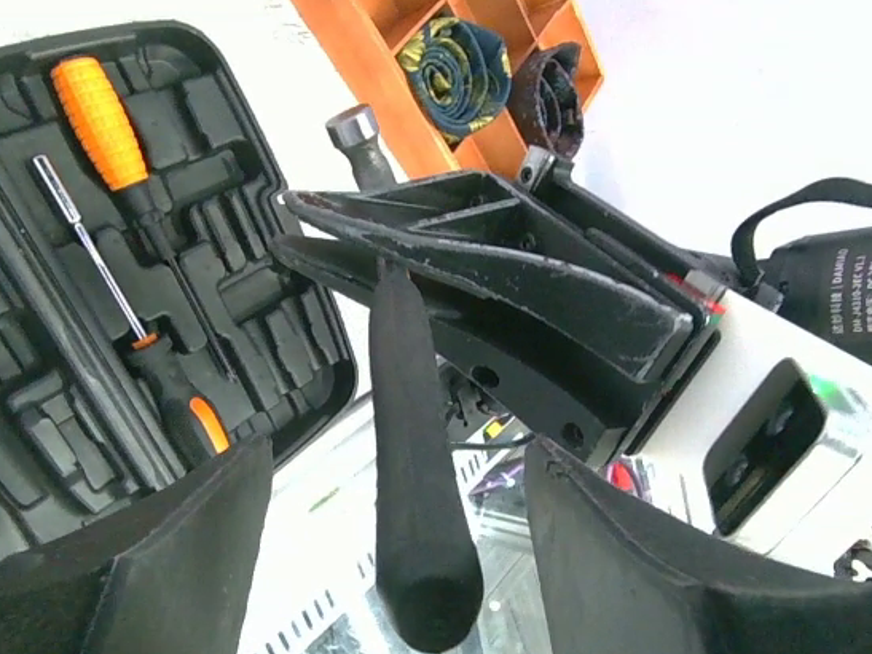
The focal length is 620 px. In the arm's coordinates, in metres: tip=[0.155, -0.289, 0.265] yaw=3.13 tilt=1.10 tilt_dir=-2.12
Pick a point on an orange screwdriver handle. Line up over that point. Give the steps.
Orange screwdriver handle: at (90, 99)
Going straight down, the gripper lands at: (83, 404)
Error right in the picture ≈ 0.002 m
Error up in the picture ≈ 0.152 m
Picture right, in the arm's axes = (cos(yaw), sin(yaw)) = (cos(3.13), sin(3.13)) = (-1.000, 0.012)
Picture up, in the arm's axes = (-sin(yaw), cos(yaw)) = (-0.012, -1.000)
Move = error right × picture right + error up × picture up = 0.002 × (-1.000, 0.012) + 0.152 × (-0.012, -1.000) = (-0.004, -0.152) m
Goal = tip + move = (0.155, -0.289) + (-0.004, -0.152) = (0.151, -0.441) m
Length of the move = √((-0.004)² + (-0.152)²) = 0.152 m
Lined up to begin with (within 0.02 m)? 0.152 ≥ 0.02, so no
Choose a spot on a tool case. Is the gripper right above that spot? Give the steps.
Tool case: at (11, 326)
Going straight down, the gripper lands at: (83, 404)
Error right in the picture ≈ -0.026 m
Error up in the picture ≈ 0.040 m
Picture right, in the arm's axes = (cos(yaw), sin(yaw)) = (cos(3.13), sin(3.13)) = (-1.000, 0.012)
Picture up, in the arm's axes = (-sin(yaw), cos(yaw)) = (-0.012, -1.000)
Move = error right × picture right + error up × picture up = -0.026 × (-1.000, 0.012) + 0.040 × (-0.012, -1.000) = (0.026, -0.040) m
Goal = tip + move = (0.155, -0.289) + (0.026, -0.040) = (0.181, -0.329) m
Length of the move = √(0.026² + (-0.040)²) = 0.048 m
Lined up (within 0.02 m)? 0.048 ≥ 0.02, so no
